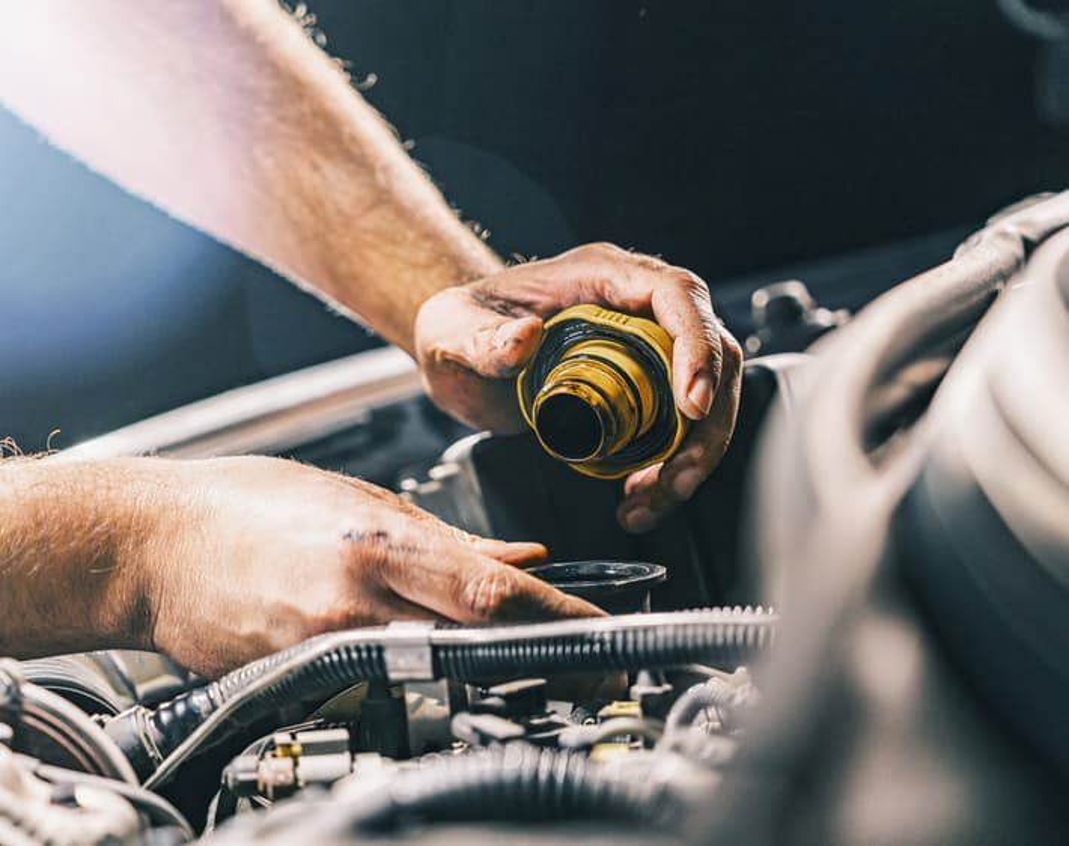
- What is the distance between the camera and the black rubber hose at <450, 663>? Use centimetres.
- ~72.3cm
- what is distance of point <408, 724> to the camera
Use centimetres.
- ~74.3cm
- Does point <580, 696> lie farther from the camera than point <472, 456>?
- nope
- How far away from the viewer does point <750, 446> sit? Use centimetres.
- ~100.6cm
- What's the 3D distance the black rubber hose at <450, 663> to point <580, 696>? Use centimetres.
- ~7.9cm
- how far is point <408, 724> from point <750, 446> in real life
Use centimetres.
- ~33.4cm
